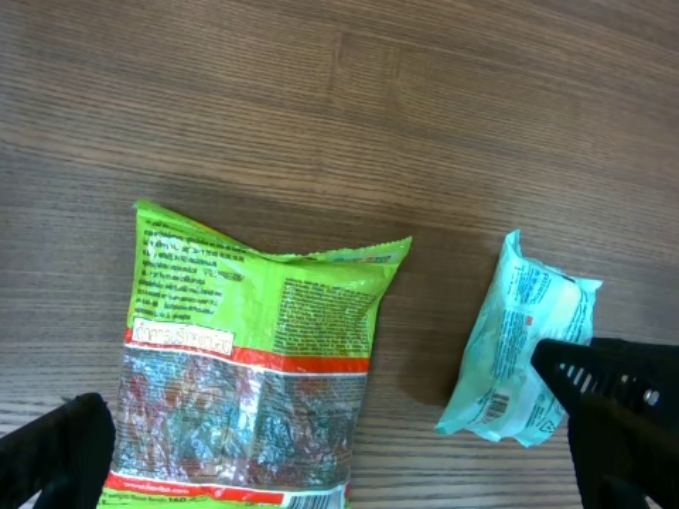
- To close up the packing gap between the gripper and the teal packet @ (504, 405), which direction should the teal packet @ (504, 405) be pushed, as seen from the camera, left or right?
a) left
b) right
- a) left
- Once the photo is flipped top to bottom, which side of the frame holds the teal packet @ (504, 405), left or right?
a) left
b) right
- b) right
